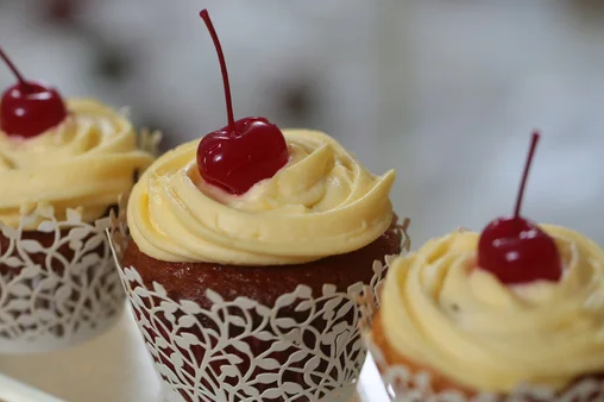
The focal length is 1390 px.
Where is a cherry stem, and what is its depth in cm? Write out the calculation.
Location: (221, 69)
Endpoints: (206, 8), (234, 131)
Size in pixels = sqrt((234 - 206)**2 + (131 - 8)**2) = 126 px
Real size ~ 3.0 cm
Distance = focal length * real size / size in pixels = 1390 * 3.0 / 126 = 33.1 cm
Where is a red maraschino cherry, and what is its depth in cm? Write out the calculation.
Location: (238, 143)
Endpoints: (205, 10), (247, 188)
Size in pixels = sqrt((247 - 205)**2 + (188 - 10)**2) = 183 px
Real size ~ 4.4 cm
Distance = focal length * real size / size in pixels = 1390 * 4.4 / 183 = 33.4 cm
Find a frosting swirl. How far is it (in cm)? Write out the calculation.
Location: (265, 211)
Endpoints: (127, 218), (387, 199)
Size in pixels = sqrt((387 - 127)**2 + (218 - 199)**2) = 261 px
Real size ~ 6.2 cm
Distance = focal length * real size / size in pixels = 1390 * 6.2 / 261 = 33.0 cm
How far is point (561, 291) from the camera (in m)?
0.286
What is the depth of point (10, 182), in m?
0.369
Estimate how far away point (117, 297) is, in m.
0.401
